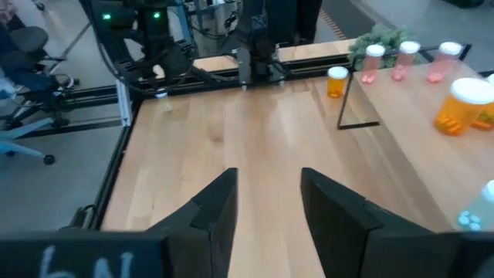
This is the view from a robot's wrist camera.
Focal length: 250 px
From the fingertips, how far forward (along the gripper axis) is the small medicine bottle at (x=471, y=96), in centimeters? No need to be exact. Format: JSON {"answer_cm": 20}
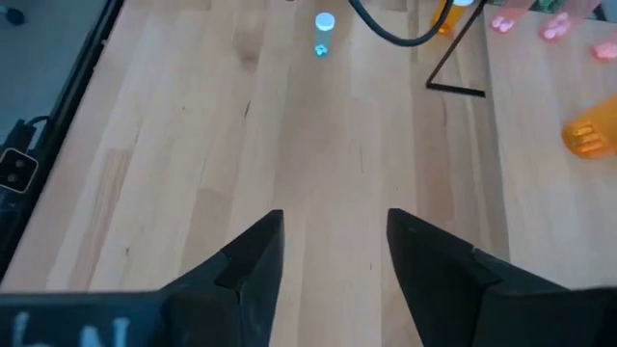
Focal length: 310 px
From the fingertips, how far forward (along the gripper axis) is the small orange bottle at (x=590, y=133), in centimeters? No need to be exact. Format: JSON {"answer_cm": 17}
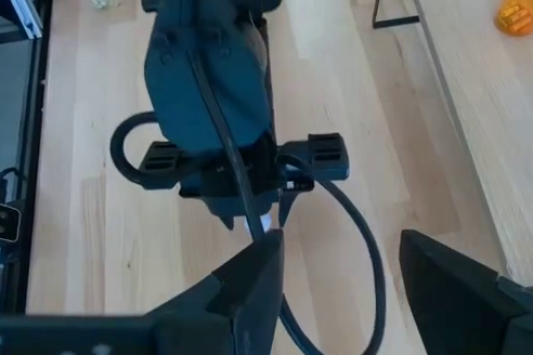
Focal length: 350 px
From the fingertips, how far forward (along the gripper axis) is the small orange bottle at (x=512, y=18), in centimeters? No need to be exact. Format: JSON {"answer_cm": 26}
